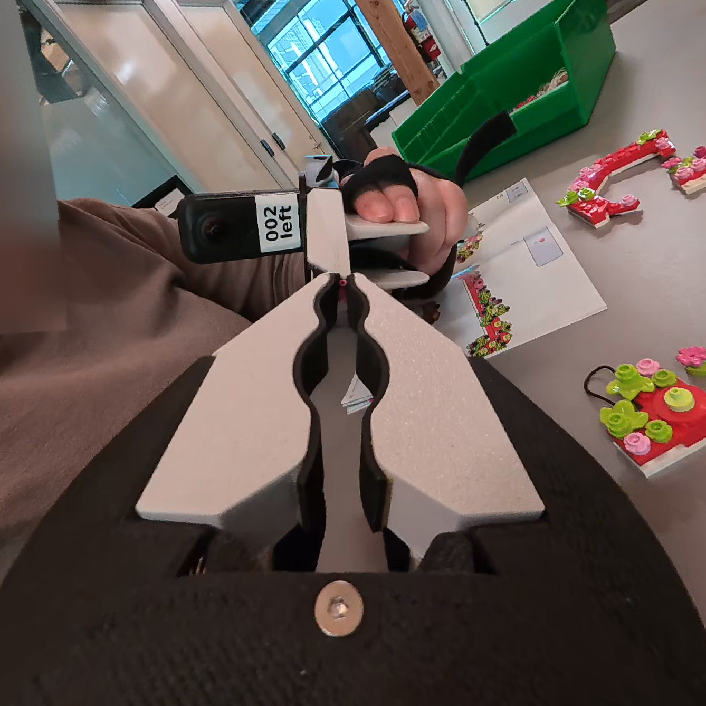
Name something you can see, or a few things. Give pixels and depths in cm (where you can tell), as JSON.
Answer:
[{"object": "green bin", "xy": [523, 98]}, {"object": "pink flower", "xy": [693, 356], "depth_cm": 16.8}, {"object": "instruction booklet", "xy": [528, 273], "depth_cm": 29.0}]

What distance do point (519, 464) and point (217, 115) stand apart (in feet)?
11.920

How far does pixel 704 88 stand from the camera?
32.9 cm

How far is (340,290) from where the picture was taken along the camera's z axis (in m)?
0.145

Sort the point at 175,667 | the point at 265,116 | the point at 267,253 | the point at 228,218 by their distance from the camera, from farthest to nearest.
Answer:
the point at 265,116
the point at 267,253
the point at 228,218
the point at 175,667

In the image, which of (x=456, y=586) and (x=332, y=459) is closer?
(x=456, y=586)

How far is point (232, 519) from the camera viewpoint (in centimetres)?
6.6

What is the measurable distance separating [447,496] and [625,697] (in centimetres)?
2.8

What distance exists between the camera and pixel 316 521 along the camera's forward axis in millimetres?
241

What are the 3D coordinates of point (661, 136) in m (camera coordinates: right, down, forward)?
(0.218, -0.154, 0.292)

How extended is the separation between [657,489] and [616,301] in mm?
109

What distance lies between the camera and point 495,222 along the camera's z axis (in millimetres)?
382

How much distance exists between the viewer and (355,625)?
0.053 meters

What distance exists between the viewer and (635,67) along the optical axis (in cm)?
46.1

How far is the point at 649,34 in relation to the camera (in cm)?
51.6

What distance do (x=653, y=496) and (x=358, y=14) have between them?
5.963m

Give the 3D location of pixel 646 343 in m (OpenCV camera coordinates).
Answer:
(0.130, -0.005, 0.193)

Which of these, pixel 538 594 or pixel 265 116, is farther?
pixel 265 116
